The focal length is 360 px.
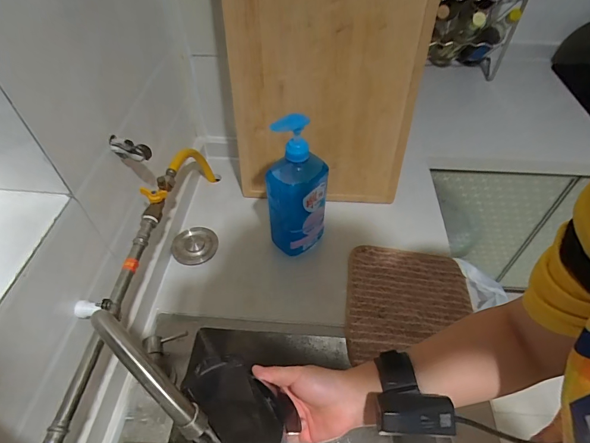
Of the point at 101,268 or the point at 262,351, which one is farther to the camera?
the point at 262,351

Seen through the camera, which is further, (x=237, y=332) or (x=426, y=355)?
(x=237, y=332)

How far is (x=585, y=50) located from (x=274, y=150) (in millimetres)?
994

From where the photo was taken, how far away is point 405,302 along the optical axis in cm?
59.6

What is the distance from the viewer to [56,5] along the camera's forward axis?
48.3 centimetres

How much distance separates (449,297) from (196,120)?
603 mm

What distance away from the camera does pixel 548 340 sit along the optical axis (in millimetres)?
363

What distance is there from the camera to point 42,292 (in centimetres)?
38.3

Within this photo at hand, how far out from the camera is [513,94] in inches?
39.20

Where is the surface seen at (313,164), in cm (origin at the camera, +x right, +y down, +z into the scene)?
(2.9, -8.8, 54.8)

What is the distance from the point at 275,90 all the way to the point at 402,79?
206mm

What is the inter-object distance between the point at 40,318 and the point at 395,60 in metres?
0.58

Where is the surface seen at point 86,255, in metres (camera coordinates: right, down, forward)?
(-0.262, 0.043, 0.447)

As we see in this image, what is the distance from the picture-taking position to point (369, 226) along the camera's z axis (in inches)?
36.36

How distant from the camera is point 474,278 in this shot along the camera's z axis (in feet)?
3.66

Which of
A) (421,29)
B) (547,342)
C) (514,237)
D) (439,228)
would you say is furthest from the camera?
(514,237)

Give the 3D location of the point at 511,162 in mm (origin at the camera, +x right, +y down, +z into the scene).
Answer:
(536, -146, 879)

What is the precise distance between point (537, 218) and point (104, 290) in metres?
1.08

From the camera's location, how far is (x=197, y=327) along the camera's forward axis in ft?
1.86

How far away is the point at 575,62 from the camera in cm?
102.2

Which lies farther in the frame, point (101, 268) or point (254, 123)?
point (254, 123)

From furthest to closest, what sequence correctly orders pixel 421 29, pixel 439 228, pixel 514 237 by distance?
pixel 514 237
pixel 439 228
pixel 421 29

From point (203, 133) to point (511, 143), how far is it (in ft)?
2.55
